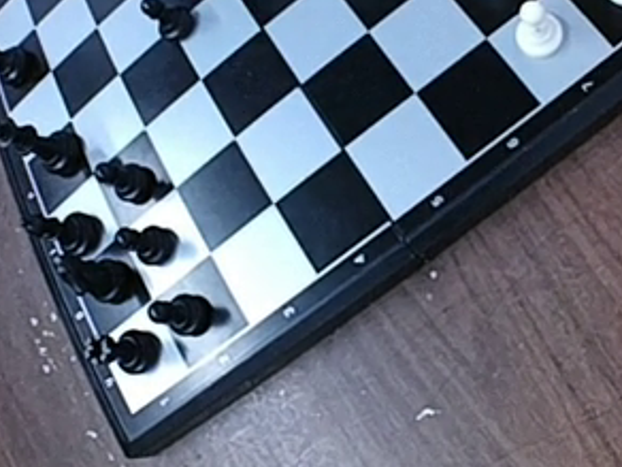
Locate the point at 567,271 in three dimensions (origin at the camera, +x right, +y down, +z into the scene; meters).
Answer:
(0.086, 0.014, 0.233)

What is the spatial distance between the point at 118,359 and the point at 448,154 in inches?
5.68

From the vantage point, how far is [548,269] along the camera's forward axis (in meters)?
0.24

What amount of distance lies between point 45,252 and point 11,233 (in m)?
0.05

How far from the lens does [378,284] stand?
24.4 centimetres

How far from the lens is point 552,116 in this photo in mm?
226

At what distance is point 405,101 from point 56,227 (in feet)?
0.47

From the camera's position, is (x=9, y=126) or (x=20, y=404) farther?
(x=20, y=404)

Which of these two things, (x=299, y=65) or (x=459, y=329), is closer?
(x=459, y=329)

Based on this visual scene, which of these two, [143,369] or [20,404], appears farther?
[20,404]

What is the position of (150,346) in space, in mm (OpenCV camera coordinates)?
(-62, 44, 273)

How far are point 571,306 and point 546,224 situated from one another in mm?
29

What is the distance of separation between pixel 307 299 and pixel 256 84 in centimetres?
8.5

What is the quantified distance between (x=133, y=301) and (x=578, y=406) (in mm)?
171

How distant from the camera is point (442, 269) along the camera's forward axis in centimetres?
25.1

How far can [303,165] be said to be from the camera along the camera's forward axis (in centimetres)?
26.1

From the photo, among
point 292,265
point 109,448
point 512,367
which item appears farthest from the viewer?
point 109,448

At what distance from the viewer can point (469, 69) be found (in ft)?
0.79

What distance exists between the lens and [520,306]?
0.24 meters

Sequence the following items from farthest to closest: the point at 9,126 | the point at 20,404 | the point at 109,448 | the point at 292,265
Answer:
the point at 20,404
the point at 109,448
the point at 9,126
the point at 292,265

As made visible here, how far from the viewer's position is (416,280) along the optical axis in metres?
0.25

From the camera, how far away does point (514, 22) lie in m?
0.24

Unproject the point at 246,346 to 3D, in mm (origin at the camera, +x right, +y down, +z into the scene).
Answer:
(-24, 41, 260)
